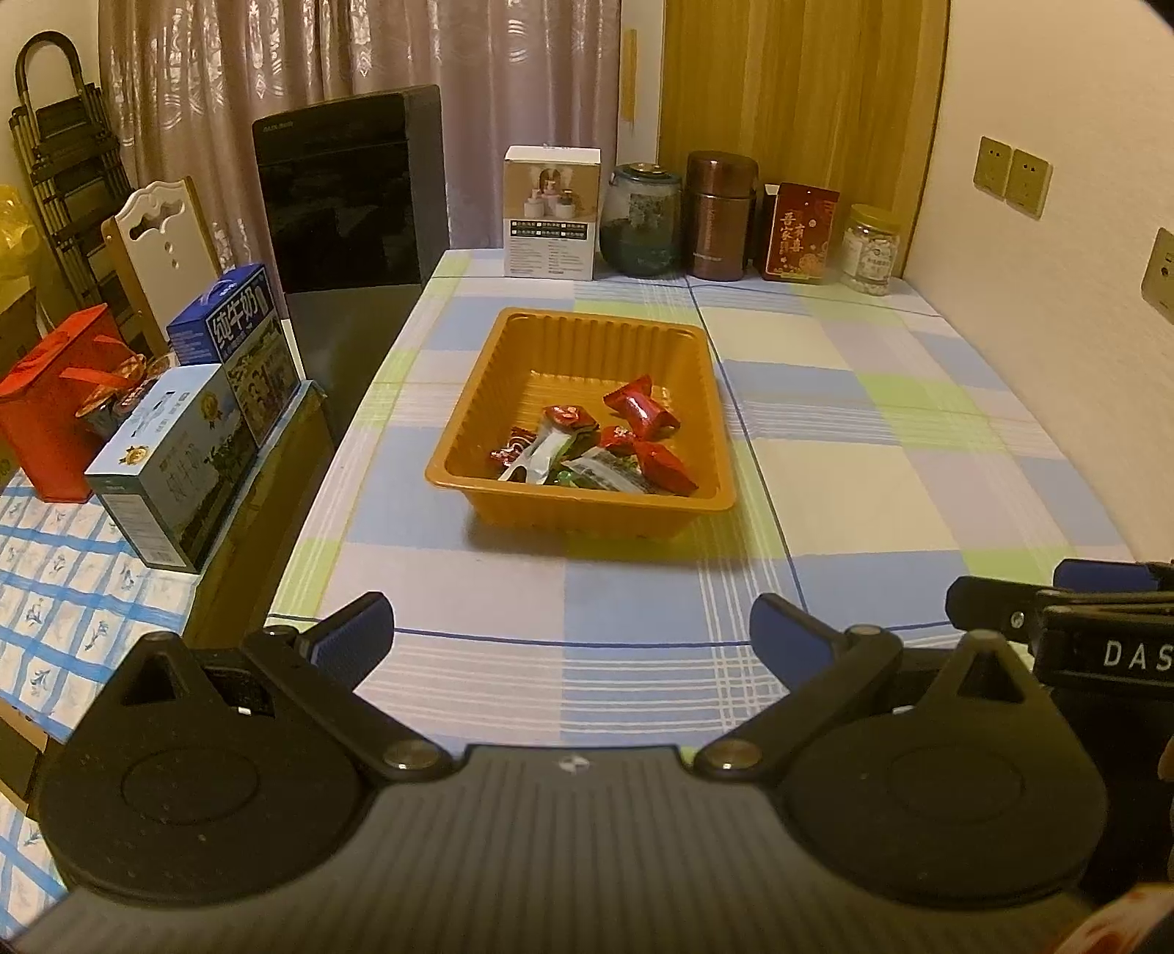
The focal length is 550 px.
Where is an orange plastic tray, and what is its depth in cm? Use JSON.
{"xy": [469, 411], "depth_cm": 42.8}
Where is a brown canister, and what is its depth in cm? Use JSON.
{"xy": [723, 216], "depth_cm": 74.3}
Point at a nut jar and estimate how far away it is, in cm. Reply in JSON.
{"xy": [869, 249], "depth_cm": 76.1}
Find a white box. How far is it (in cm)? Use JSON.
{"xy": [551, 213], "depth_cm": 71.6}
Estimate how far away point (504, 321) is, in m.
0.54
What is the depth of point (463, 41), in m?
1.25
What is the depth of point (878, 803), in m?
0.05
